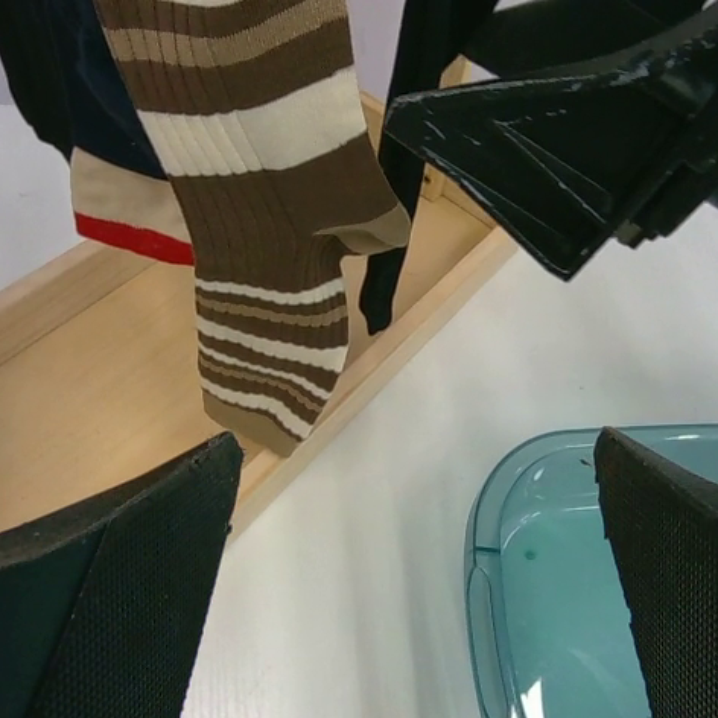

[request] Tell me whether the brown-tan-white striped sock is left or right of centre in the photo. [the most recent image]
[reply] Left
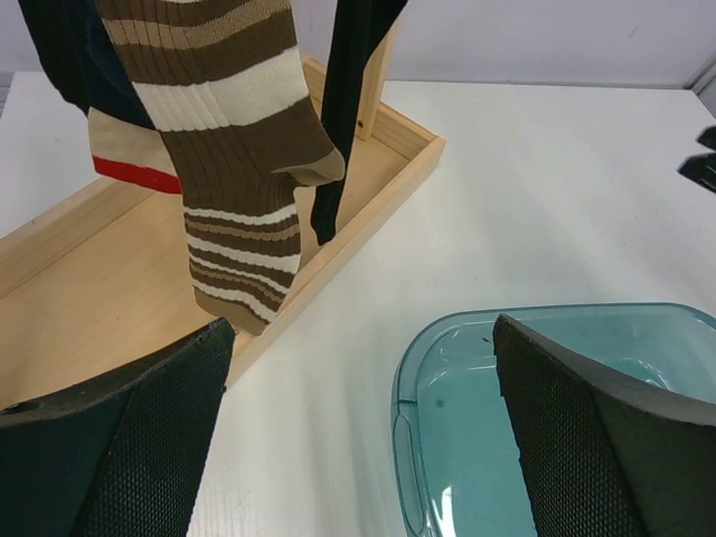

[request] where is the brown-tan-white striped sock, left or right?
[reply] Left
